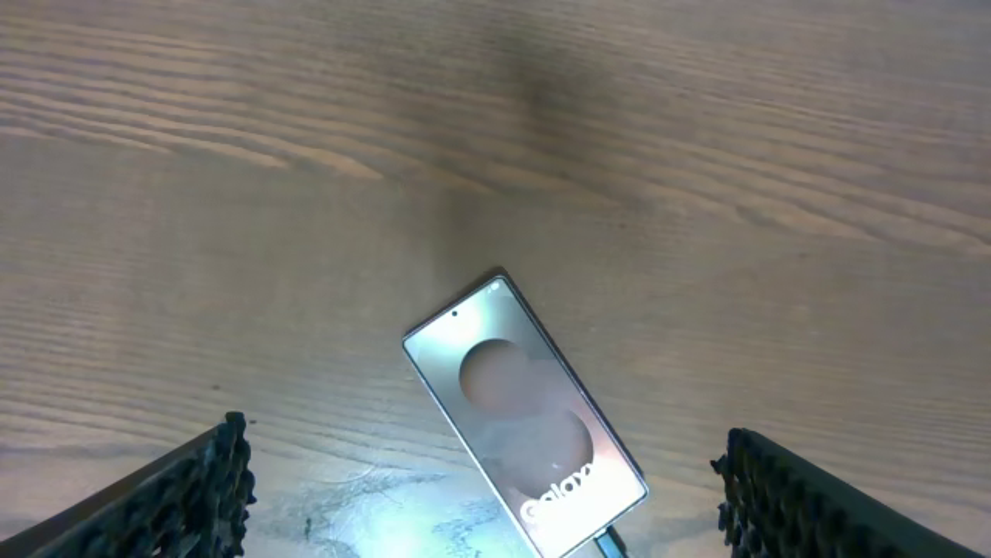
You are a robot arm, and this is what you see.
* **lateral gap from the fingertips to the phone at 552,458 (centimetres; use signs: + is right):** 3.2
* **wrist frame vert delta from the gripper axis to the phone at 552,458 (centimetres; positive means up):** -15.9
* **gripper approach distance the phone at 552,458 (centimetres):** 15.5
